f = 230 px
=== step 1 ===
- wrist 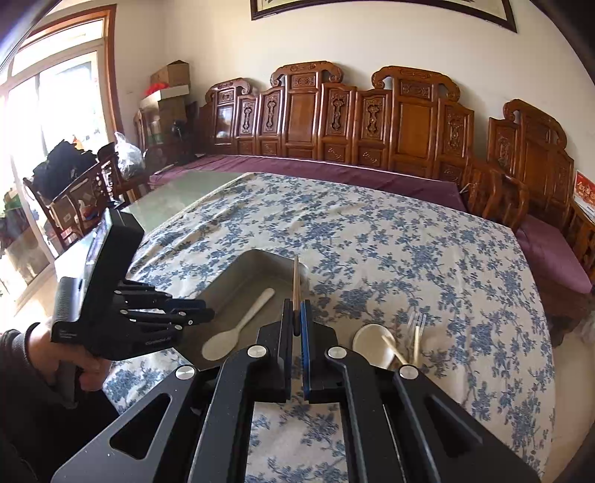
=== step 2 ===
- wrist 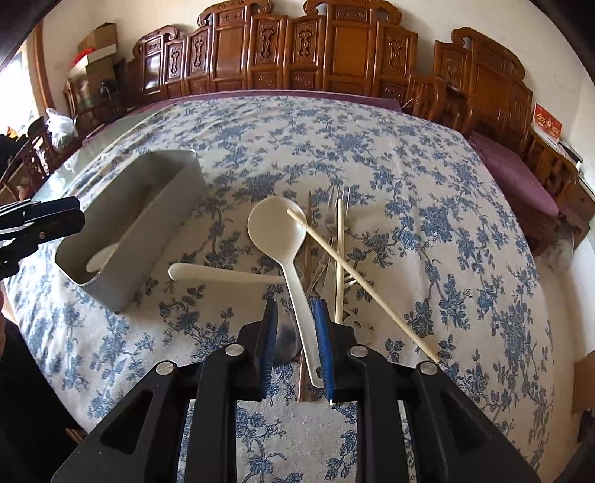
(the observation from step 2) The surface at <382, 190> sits 28.1 centimeters from the camera.
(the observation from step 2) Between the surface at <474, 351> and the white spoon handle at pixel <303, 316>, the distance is 16.7 centimeters.
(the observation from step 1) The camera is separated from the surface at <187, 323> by 20.2 centimeters.
